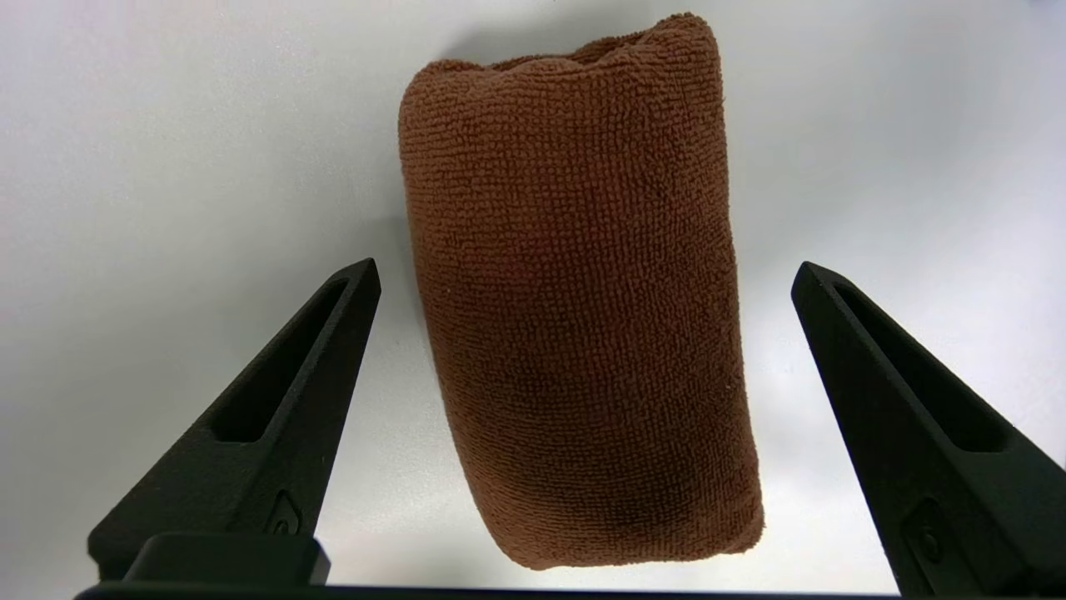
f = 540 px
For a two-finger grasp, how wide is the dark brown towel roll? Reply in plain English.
roughly 6.7 cm
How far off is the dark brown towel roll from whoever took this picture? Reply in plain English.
Somewhere near 9.5 cm.
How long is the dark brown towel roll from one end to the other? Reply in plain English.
My estimate is 10.7 cm.
